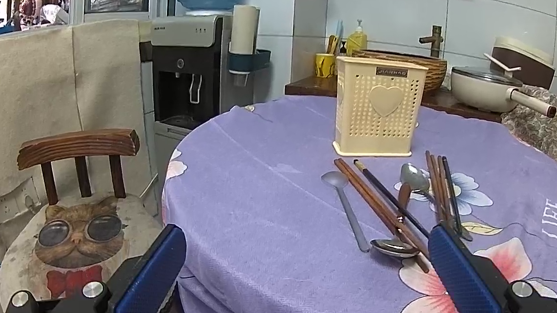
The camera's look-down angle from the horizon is 24°.
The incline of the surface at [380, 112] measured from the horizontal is 86°.
